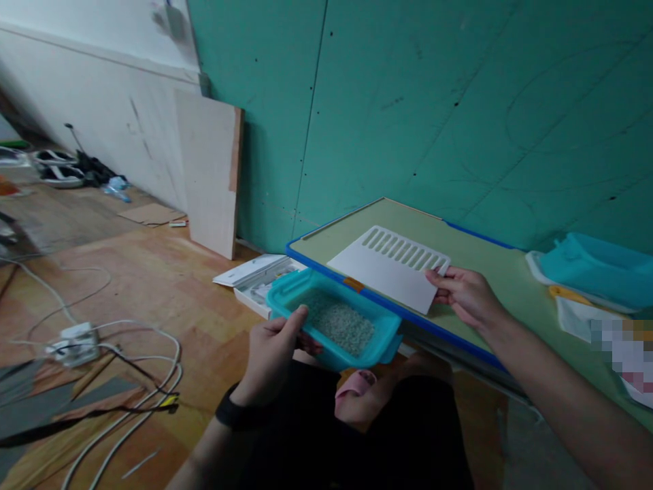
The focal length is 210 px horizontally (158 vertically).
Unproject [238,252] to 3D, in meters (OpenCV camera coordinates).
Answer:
(-0.572, 0.062, 1.450)

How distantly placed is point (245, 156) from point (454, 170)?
82.7 centimetres

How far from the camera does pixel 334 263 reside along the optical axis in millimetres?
347

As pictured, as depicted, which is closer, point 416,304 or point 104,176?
point 416,304

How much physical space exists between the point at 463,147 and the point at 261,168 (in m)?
0.764

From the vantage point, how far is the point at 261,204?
1.104 metres

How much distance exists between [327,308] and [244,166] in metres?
0.922

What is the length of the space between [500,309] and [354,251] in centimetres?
21.4

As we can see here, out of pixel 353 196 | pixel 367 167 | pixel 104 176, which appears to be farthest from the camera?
pixel 104 176

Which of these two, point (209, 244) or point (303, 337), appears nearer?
point (303, 337)

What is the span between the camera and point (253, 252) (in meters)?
1.460

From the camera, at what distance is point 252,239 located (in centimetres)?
140.2

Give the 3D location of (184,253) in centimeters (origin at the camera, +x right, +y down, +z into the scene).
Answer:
(-80.9, 6.4, 129.3)

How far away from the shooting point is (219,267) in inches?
49.18

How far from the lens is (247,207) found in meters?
1.194

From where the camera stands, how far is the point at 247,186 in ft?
3.518

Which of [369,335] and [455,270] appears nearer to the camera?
[455,270]

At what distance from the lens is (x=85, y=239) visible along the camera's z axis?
4.494 ft

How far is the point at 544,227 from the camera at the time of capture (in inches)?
19.54

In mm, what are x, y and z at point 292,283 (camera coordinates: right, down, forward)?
(-56, 85, 364)

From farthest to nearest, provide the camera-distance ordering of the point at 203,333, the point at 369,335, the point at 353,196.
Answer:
the point at 203,333 → the point at 353,196 → the point at 369,335

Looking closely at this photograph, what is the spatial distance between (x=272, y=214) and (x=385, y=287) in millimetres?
911

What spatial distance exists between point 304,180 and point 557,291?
845mm
